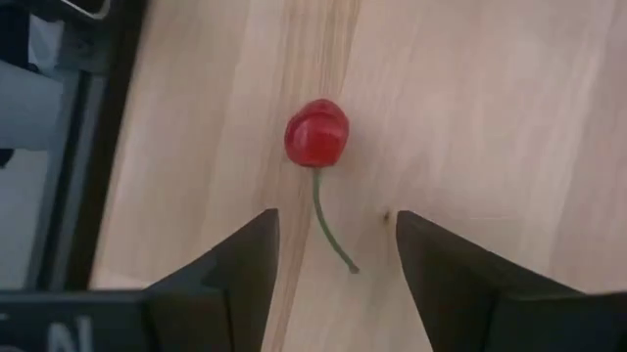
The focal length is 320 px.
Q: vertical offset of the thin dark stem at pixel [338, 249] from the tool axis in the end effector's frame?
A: Down by 2.1 centimetres
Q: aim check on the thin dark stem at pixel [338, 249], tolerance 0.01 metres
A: No
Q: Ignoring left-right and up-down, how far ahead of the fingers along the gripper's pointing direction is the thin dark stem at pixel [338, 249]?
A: 1.8 centimetres
